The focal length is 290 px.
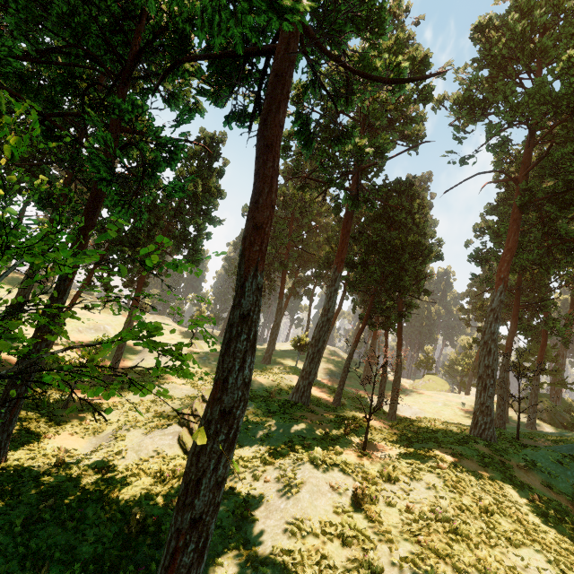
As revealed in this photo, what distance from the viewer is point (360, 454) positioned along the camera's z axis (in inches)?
520

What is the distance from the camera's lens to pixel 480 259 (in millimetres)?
31094

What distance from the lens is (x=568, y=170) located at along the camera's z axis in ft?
65.8

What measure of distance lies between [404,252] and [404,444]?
15.6 m

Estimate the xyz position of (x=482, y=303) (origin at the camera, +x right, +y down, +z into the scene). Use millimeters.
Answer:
(27336, 2325, 40219)

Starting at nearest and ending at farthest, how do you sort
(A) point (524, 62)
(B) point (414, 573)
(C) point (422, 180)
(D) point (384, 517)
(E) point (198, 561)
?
1. (E) point (198, 561)
2. (B) point (414, 573)
3. (D) point (384, 517)
4. (A) point (524, 62)
5. (C) point (422, 180)

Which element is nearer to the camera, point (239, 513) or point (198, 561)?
point (198, 561)

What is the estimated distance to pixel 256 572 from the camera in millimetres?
8062

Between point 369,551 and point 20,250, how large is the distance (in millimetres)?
12637

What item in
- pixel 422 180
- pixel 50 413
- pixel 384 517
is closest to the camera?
pixel 384 517

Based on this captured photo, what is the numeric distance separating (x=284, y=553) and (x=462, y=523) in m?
6.09

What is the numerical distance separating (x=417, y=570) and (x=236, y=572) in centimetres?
500

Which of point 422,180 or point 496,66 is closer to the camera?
point 496,66

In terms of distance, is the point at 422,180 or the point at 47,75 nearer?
the point at 47,75

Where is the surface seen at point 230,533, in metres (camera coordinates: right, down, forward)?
(-1.85, 7.99, 9.31)

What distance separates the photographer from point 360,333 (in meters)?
29.0

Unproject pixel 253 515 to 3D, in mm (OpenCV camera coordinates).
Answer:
(-1174, 7966, 10016)

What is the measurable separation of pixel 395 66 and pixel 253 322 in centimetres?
1190

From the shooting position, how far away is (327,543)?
9.01 meters

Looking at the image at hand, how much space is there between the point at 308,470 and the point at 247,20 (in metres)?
14.0

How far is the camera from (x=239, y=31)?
525 centimetres

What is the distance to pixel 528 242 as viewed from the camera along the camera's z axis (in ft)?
77.4

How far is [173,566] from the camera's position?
568 cm
